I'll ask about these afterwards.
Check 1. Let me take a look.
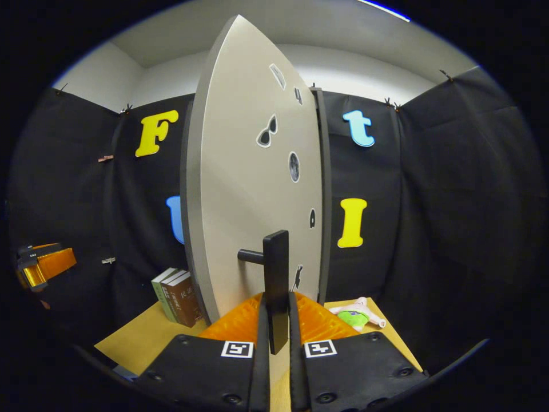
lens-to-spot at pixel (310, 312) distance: 96 mm
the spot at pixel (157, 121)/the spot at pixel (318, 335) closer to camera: the spot at pixel (318, 335)
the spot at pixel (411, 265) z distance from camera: 564 mm
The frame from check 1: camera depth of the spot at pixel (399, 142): 612 mm
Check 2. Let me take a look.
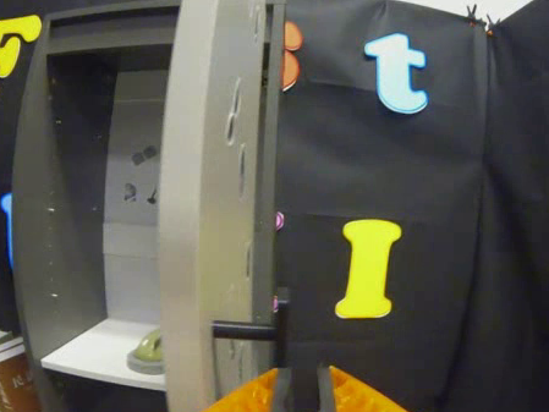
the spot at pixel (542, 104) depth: 857 mm
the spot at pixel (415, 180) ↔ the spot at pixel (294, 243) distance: 413 mm
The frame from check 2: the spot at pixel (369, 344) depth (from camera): 1063 mm
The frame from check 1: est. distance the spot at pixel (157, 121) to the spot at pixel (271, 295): 656 mm
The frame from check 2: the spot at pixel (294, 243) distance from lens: 1018 mm
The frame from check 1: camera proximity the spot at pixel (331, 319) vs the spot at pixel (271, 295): the spot at pixel (331, 319)
